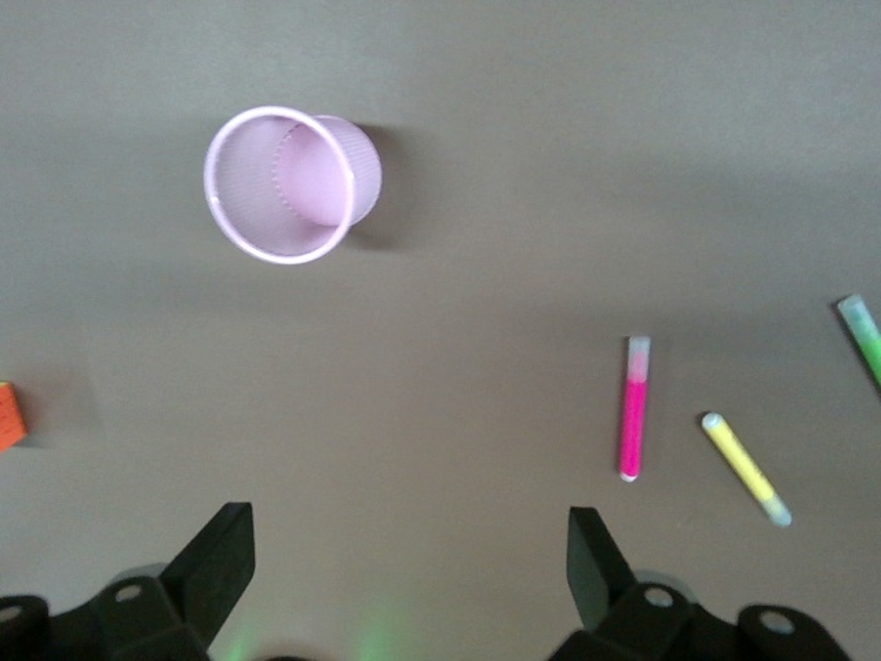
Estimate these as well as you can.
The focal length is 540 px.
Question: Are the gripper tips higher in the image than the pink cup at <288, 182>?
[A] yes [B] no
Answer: [B] no

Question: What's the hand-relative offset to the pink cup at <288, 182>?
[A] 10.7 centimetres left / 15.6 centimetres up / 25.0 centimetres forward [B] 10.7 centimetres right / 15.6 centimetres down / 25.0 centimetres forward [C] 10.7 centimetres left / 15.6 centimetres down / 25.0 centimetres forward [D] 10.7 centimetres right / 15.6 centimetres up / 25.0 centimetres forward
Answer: [A] 10.7 centimetres left / 15.6 centimetres up / 25.0 centimetres forward

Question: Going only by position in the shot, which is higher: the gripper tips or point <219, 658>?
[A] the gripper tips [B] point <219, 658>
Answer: [A] the gripper tips

